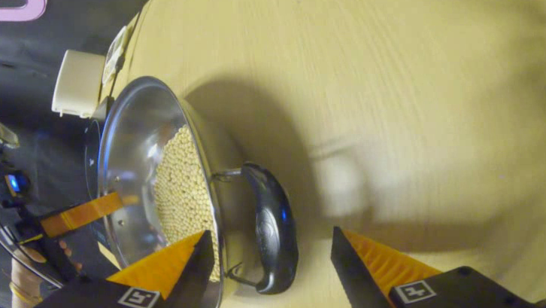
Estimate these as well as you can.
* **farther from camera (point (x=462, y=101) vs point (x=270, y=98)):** Point (x=270, y=98)
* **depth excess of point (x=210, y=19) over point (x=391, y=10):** 0.131 m
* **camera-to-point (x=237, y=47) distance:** 0.240 m
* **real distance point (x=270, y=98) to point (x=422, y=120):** 0.130 m
